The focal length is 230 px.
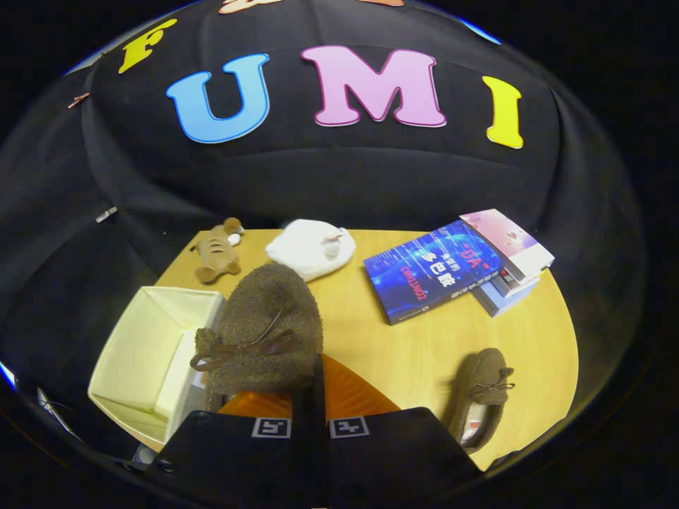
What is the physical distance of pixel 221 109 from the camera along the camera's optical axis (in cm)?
46.7

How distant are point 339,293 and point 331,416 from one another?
1.370 feet

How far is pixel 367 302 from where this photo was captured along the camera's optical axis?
45.8 cm

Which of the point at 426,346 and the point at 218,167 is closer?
the point at 426,346

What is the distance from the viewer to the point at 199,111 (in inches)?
18.17

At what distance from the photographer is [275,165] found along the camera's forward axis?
0.605 meters

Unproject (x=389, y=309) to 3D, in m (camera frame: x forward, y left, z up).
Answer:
(0.397, -0.091, -0.112)

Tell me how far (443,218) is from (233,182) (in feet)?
2.236

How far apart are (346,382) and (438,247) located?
0.429 metres

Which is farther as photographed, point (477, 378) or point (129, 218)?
point (129, 218)

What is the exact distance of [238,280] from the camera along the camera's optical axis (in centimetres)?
54.2

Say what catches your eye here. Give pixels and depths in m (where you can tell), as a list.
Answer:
- open cream storage box (149,353): 0.282 m
- brown fuzzy shoe (266,329)
- wooden table (404,339): 0.380 m
- small brown plush animal (216,254): 0.545 m
- white plush toy (312,247): 0.461 m

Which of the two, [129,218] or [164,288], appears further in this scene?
[129,218]

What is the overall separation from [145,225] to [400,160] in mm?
1015

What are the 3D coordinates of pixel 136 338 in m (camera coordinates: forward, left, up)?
(0.261, 0.348, -0.166)

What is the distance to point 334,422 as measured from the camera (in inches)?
2.39

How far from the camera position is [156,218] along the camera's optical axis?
725 mm

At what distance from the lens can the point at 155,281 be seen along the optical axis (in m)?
0.824
